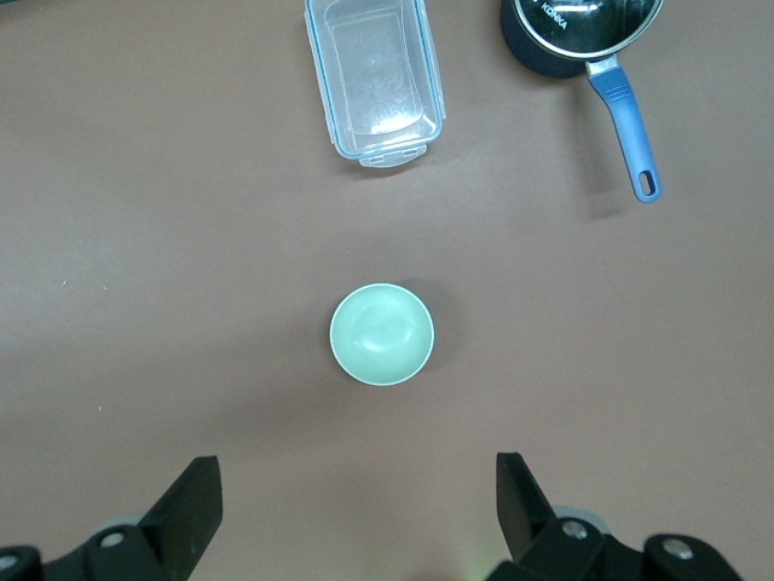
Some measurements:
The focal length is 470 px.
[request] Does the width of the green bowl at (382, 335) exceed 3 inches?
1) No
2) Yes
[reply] 2
